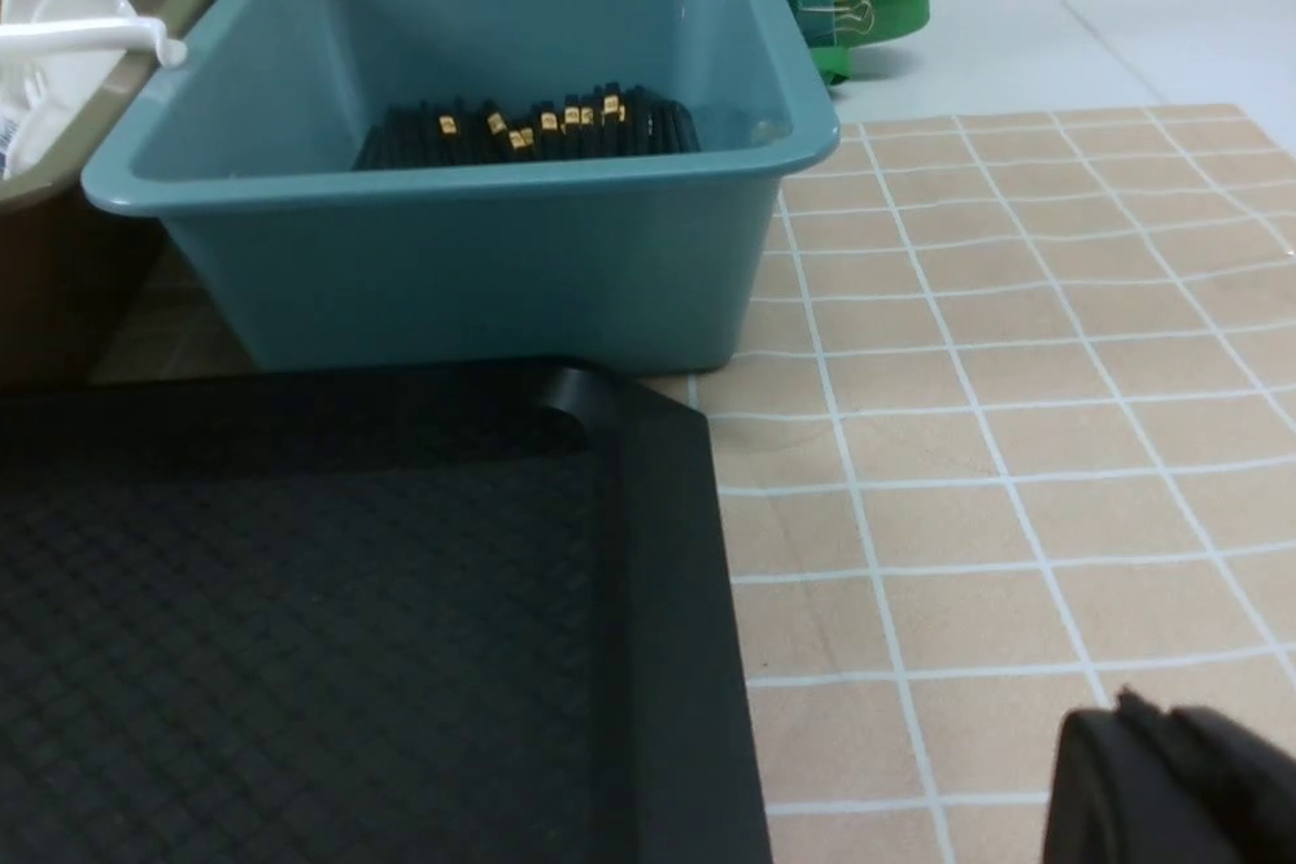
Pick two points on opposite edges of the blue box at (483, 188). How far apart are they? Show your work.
True size ≈ 20.1 cm
Edges: (86, 188), (779, 188)
Size in pixels = 779 - 86 = 693 px
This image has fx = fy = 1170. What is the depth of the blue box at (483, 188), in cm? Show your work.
Distance = focal length × true size / size in pixels = 1170 × 20.1 / 693 = 33.9 cm
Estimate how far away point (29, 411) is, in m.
0.392
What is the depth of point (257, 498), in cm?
36.3
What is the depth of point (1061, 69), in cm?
66.8
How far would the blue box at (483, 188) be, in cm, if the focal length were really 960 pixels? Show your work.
Distance = focal length × true size / size in pixels = 960 × 20.1 / 693 = 27.8 cm
